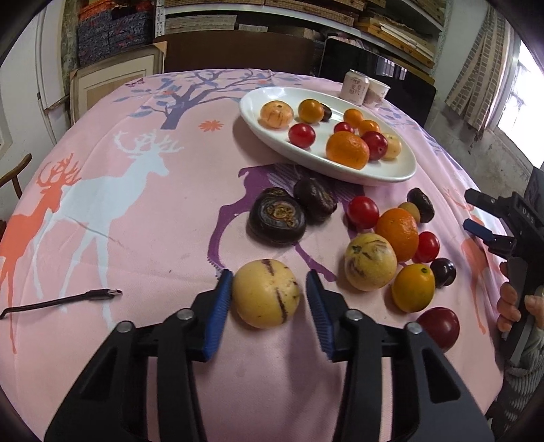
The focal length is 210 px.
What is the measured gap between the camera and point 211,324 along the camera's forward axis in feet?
0.247

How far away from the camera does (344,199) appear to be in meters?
0.201

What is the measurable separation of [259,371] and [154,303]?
3.02 inches

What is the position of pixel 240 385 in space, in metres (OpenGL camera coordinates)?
(-0.016, -0.091, -0.091)

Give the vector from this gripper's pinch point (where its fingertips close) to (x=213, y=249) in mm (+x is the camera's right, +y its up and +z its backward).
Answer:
(-40, 16, -14)

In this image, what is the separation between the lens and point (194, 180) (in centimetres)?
18.5

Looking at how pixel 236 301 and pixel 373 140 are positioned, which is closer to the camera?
pixel 236 301

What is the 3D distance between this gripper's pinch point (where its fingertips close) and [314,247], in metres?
0.049

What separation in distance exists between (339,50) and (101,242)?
10.671ft

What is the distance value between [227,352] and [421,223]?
0.229m

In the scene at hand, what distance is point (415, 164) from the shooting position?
0.218 m

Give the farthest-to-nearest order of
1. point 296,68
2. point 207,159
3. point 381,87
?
point 296,68 > point 381,87 > point 207,159

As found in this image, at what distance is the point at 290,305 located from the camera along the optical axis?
10.4 cm

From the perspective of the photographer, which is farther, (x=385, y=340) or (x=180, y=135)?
(x=180, y=135)

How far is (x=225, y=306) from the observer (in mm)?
99

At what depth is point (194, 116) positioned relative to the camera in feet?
0.870

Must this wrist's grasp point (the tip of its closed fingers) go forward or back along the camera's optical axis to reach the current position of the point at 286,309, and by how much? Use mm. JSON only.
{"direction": "back", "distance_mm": 28}

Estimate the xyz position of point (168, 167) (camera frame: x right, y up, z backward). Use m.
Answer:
(-0.102, 0.057, -0.191)

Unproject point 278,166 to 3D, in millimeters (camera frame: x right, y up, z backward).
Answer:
(10, 61, -216)

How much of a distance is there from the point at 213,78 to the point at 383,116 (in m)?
0.452

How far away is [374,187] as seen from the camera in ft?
0.731

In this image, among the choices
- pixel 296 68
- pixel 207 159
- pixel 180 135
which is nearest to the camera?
pixel 207 159

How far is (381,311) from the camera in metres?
0.130

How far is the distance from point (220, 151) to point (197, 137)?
0.046 meters

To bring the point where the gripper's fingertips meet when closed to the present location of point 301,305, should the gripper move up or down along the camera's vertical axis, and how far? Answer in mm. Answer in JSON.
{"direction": "down", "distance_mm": 18}

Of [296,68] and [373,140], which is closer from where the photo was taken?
[373,140]

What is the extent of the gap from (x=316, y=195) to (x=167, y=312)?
132 millimetres
